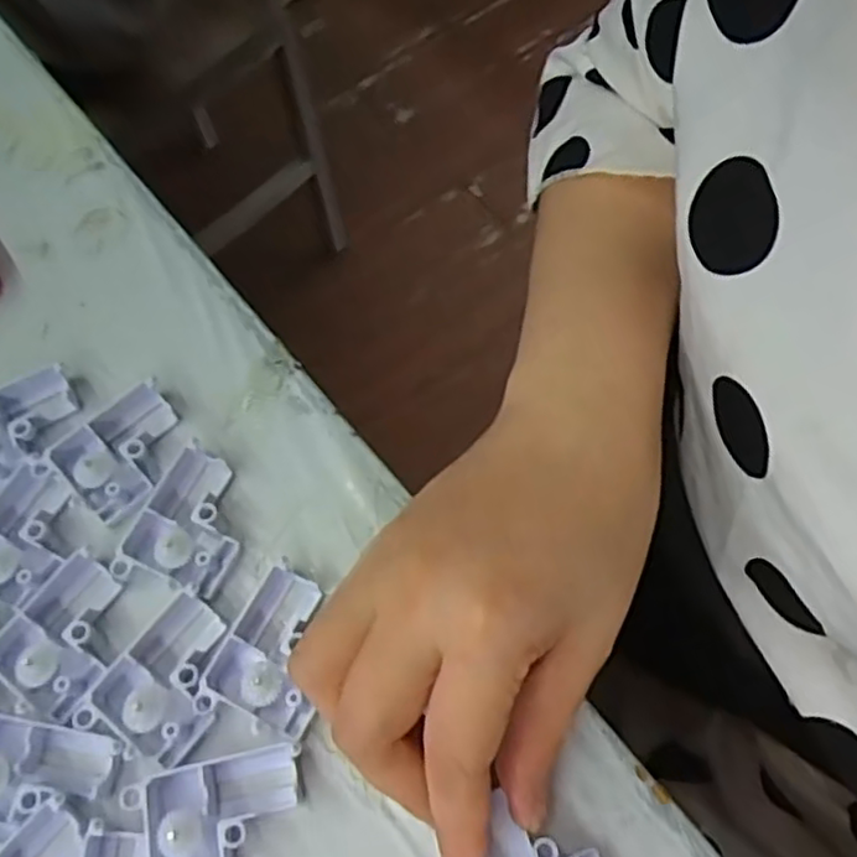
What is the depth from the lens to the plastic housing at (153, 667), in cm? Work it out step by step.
Edges: (225, 626), (122, 739)
Real span across the line of sight ≈ 4.9 cm
Span in the image = √((225 - 122)² + (739 - 626)²) = 153 px
Focal length ≈ 780 px
Depth = focal length · real span / span in the image = 780 · 4.9 / 153 = 25.0 cm
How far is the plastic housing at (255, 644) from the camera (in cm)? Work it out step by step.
Edges: (315, 583), (242, 710)
Real span across the line of sight ≈ 4.7 cm
Span in the image = √((315 - 242)² + (710 - 583)²) = 146 px
Depth = focal length · real span / span in the image = 780 · 4.7 / 146 = 25.1 cm
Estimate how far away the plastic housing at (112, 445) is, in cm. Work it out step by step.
Edges: (76, 492), (174, 410)
Real span across the line of sight ≈ 4.7 cm
Span in the image = √((174 - 76)² + (492 - 410)²) = 128 px
Depth = focal length · real span / span in the image = 780 · 4.7 / 128 = 28.6 cm
